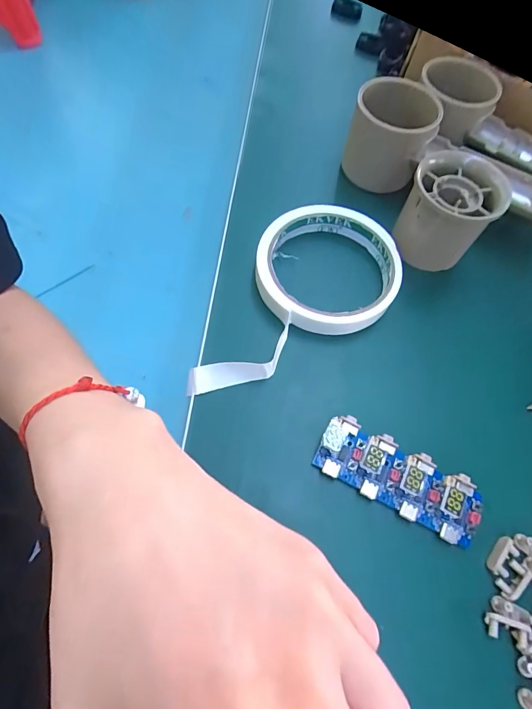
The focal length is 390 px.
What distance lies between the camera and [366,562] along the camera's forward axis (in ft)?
0.669

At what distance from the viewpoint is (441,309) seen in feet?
0.895

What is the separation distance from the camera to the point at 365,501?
8.10 inches

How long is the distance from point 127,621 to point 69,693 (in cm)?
3.0

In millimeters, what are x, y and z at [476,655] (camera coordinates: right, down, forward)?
(98, 141, 183)

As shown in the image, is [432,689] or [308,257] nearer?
[432,689]

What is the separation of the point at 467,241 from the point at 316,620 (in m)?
0.232

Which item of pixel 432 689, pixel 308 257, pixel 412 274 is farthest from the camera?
pixel 308 257

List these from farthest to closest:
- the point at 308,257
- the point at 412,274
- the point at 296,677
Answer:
the point at 308,257, the point at 412,274, the point at 296,677

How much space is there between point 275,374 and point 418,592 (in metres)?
0.133

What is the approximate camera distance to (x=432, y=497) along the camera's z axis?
20.1 cm

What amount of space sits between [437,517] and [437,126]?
0.247 meters

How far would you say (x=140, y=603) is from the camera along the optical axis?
4.27 inches

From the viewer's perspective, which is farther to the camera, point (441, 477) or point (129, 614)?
point (441, 477)

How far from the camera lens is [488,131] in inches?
12.22

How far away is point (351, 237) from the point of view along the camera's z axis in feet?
0.892

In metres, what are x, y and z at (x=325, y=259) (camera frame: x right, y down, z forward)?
(0.045, -0.072, 0.297)

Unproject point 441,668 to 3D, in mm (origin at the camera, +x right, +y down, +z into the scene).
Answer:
(83, 148, 185)

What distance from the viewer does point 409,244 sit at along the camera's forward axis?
0.269 m

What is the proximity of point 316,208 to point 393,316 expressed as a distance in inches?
3.54

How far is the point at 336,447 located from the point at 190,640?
4.83 inches

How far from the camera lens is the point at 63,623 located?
117mm

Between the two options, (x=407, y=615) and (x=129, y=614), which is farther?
(x=407, y=615)
